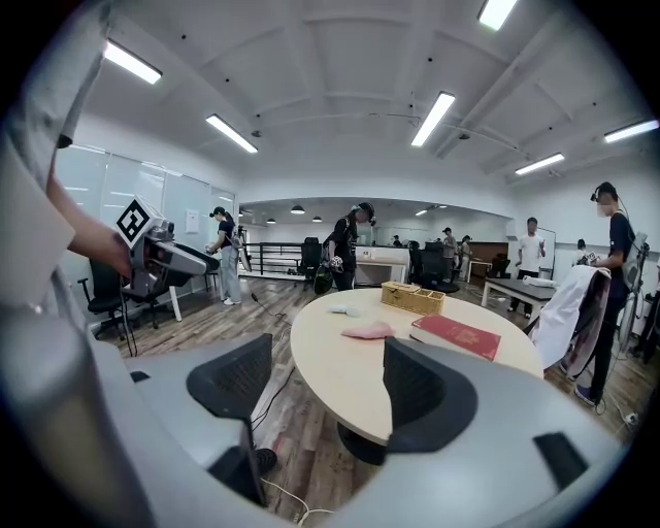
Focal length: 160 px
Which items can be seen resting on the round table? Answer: Woven basket, red book, pink cloth-like item, pale blue-green item
What depth would a depth sensor at the camera report for the point at column 238, row 134? I need it in feet. Answer: ~6.3ft.
Roughly how much farther back than the point @ column 339, row 308 is the point at column 266, row 302? I need it in feet. Answer: ~6.4ft.
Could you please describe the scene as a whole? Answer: The scene is a spacious indoor room with white walls, a wood-patterned floor and long bright ceiling lights. A round, light-coloured table with a basket, a red book and small soft-looking items stands behind the grey gripper in the foreground. Several people, some wearing headgear, stand around the room among desks and black office chairs, and an arm at the left holds a device bearing a black-and-white marker.
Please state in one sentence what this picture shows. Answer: The picture shows a wide-angle view, from a gripper with dark pads, of a round table holding a few items in a large white room where several people are standing.
Depth estimate for the point at column 205, row 151, please. I need it in feet. Answer: ~8.1ft.
